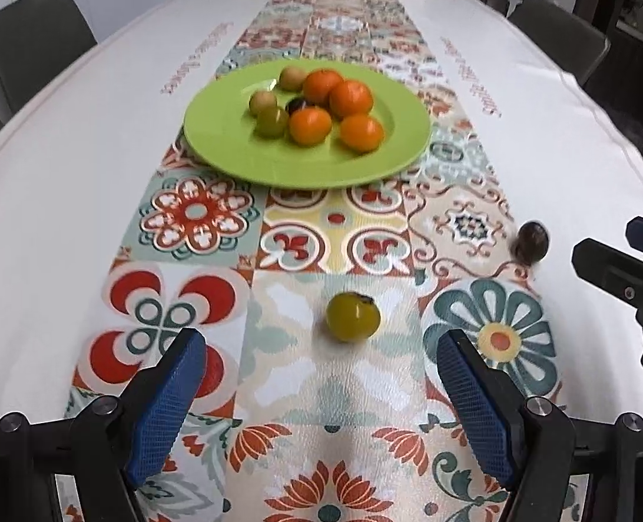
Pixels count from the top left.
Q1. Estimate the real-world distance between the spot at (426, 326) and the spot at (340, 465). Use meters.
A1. About 0.093 meters.

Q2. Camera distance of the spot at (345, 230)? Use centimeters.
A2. About 24.4 centimeters.

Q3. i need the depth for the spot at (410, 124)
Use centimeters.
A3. About 30.0 centimeters.

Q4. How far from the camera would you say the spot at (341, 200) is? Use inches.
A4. About 10.3 inches.

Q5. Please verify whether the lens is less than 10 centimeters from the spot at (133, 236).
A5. No.

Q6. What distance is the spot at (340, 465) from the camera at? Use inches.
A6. About 6.2 inches.

